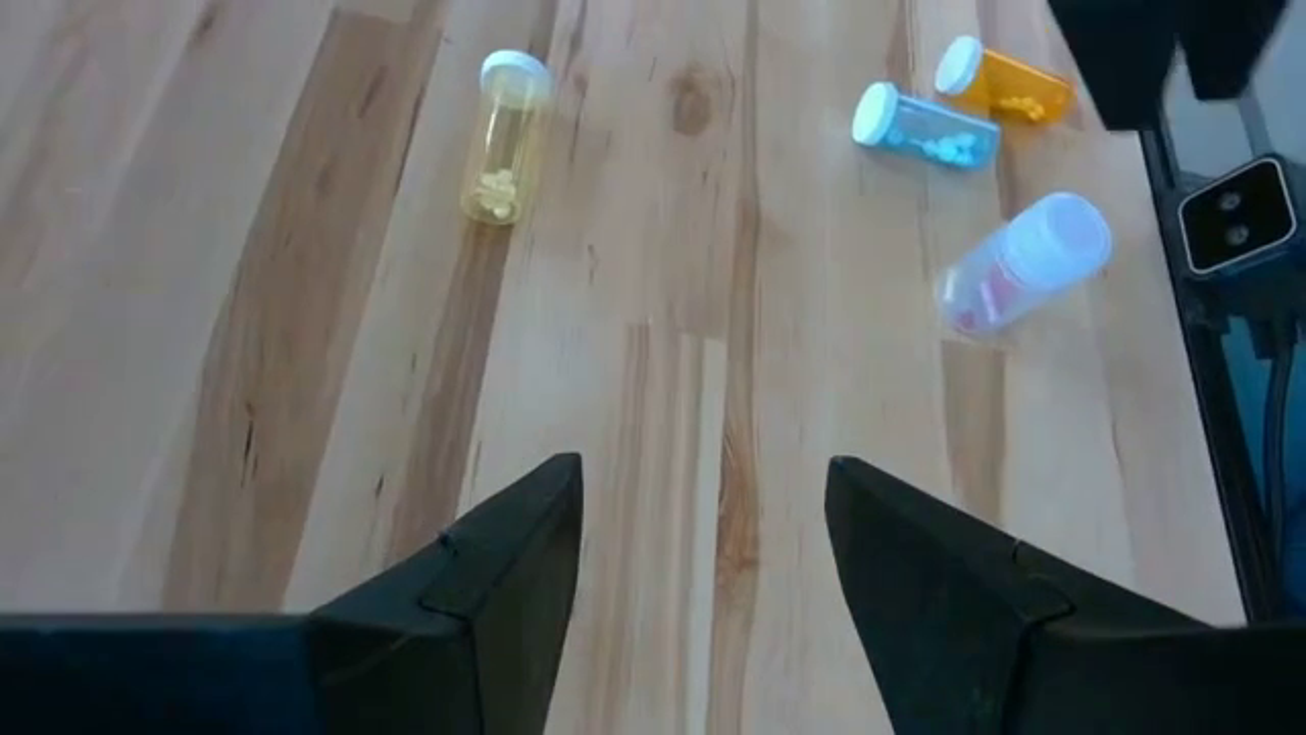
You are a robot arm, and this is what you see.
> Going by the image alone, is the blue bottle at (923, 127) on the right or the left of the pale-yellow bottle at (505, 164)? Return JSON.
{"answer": "right"}
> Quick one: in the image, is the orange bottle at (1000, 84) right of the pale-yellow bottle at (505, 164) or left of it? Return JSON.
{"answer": "right"}
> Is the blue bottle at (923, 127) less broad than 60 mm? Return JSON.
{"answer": true}
